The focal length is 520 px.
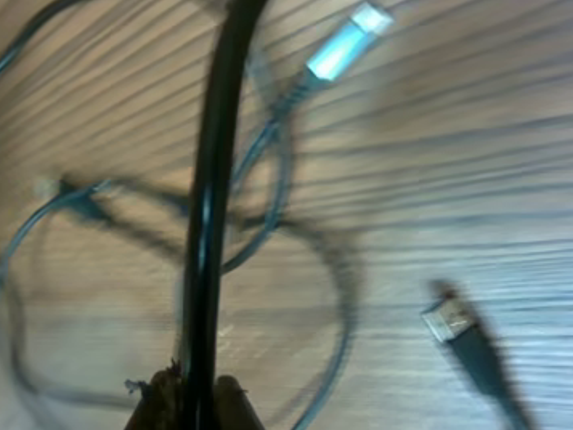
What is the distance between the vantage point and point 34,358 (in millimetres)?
332

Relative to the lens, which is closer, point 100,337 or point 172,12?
point 172,12

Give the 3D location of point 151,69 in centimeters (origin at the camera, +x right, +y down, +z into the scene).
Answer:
(-5.7, -6.1, 21.4)

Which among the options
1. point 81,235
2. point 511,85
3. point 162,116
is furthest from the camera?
point 81,235

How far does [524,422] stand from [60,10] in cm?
25.7

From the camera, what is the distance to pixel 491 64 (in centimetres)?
17.2

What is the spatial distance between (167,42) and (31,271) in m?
0.174

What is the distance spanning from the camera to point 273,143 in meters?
0.208

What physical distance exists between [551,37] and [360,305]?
117mm

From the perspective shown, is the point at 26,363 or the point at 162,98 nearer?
the point at 162,98

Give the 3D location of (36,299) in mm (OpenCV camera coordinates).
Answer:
(-156, 53, 305)

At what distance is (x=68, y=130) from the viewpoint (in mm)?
243

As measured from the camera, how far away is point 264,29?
191 millimetres

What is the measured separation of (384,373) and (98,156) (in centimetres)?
16.4

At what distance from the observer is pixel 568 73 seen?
166mm

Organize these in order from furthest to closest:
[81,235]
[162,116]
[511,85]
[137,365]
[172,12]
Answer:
[137,365]
[81,235]
[162,116]
[172,12]
[511,85]

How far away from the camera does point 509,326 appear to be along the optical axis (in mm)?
205

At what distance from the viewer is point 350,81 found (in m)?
0.188

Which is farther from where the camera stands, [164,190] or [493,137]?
[164,190]

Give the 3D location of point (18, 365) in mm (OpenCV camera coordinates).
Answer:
(-188, 106, 343)

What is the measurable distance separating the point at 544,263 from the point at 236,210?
0.116 metres

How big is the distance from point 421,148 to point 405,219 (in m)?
0.028

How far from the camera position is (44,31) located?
0.225 metres
